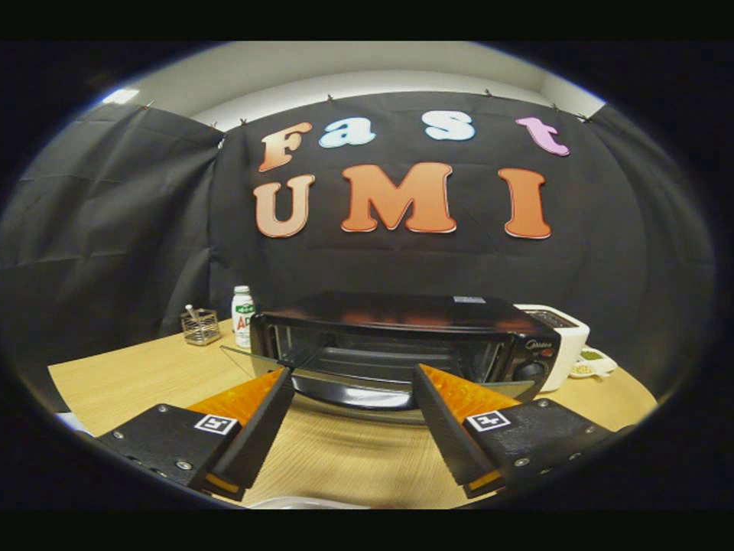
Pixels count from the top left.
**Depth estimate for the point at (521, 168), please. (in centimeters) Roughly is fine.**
64

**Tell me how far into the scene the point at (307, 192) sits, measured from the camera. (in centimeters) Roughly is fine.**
84

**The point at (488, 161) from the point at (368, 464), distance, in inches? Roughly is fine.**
36

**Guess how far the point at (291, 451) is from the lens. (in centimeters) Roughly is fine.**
22

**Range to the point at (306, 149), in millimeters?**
842

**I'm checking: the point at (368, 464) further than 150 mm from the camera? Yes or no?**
yes

